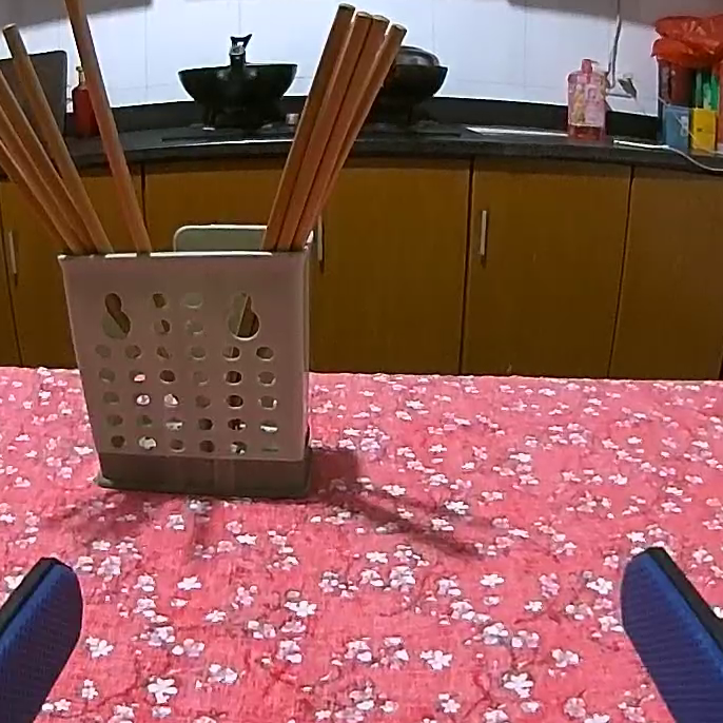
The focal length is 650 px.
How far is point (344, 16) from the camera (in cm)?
23.8
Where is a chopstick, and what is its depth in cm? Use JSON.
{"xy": [40, 113], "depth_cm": 26.8}
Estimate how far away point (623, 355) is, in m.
1.66
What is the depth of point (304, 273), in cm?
32.1
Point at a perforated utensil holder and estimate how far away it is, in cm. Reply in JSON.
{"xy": [193, 342], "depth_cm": 33.4}
